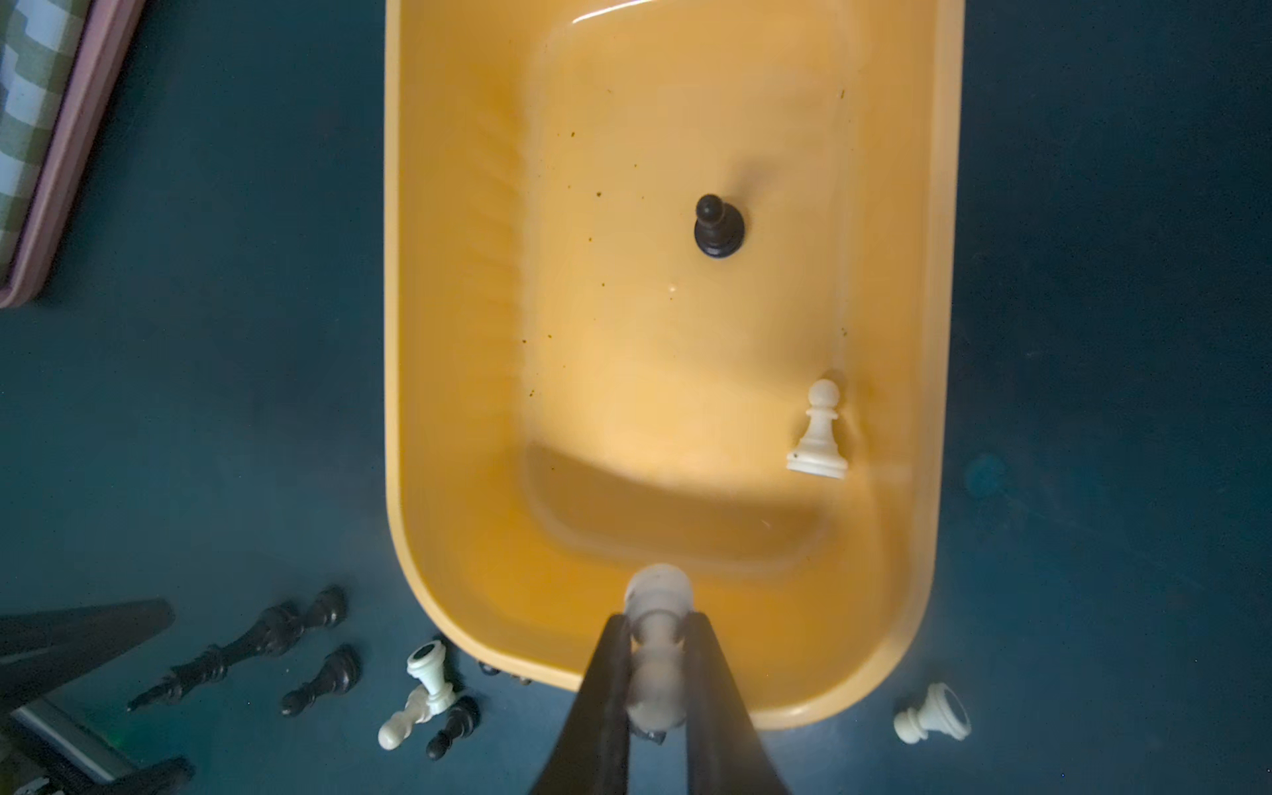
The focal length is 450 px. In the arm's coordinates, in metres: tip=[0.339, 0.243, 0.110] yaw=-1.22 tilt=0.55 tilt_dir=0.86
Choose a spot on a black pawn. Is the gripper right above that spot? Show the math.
Black pawn: at (718, 227)
Spot straight below the gripper: (710, 525)
Offset right in the image ≈ 0.005 m
Offset up in the image ≈ 0.108 m
Image right, in the arm's axes = (cos(yaw), sin(yaw)) = (cos(-1.22), sin(-1.22)) = (0.344, -0.939)
Image up, in the arm's axes = (-sin(yaw), cos(yaw)) = (0.939, 0.344)
Move = offset right * image right + offset up * image up = 0.005 * (0.344, -0.939) + 0.108 * (0.939, 0.344) = (0.103, 0.032) m
New position = tip + move = (0.339, 0.243) + (0.103, 0.032) = (0.442, 0.275) m
Distance to move = sqrt(0.103^2 + 0.032^2) = 0.108 m
Lined up (within 0.02 m)? 0.108 >= 0.02, so no
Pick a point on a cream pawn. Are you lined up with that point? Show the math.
Cream pawn: at (658, 595)
Spot straight below the gripper: (710, 525)
Offset right in the image ≈ 0.003 m
Offset up in the image ≈ 0.012 m (as if seen from straight overhead; perspective puts the point's pixel below the landing spot)
Image right, in the arm's axes = (cos(yaw), sin(yaw)) = (cos(-1.22), sin(-1.22)) = (0.344, -0.939)
Image up, in the arm's axes = (-sin(yaw), cos(yaw)) = (0.939, 0.344)
Move = offset right * image right + offset up * image up = 0.003 * (0.344, -0.939) + 0.012 * (0.939, 0.344) = (0.012, 0.001) m
New position = tip + move = (0.339, 0.243) + (0.012, 0.001) = (0.351, 0.244) m
Distance to move = sqrt(0.012^2 + 0.001^2) = 0.012 m
Lined up (within 0.02 m)? 0.012 < 0.02, so yes
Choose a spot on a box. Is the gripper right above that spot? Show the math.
Box: at (392, 344)
Spot straight below the gripper: (710, 525)
Offset right in the image ≈ -0.094 m
Offset up in the image ≈ 0.065 m
Image right, in the arm's axes = (cos(yaw), sin(yaw)) = (cos(-1.22), sin(-1.22)) = (0.344, -0.939)
Image up, in the arm's axes = (-sin(yaw), cos(yaw)) = (0.939, 0.344)
Move = offset right * image right + offset up * image up = -0.094 * (0.344, -0.939) + 0.065 * (0.939, 0.344) = (0.029, 0.111) m
New position = tip + move = (0.339, 0.243) + (0.029, 0.111) = (0.368, 0.354) m
Distance to move = sqrt(0.029^2 + 0.111^2) = 0.115 m
Lined up (within 0.02 m)? 0.115 >= 0.02, so no
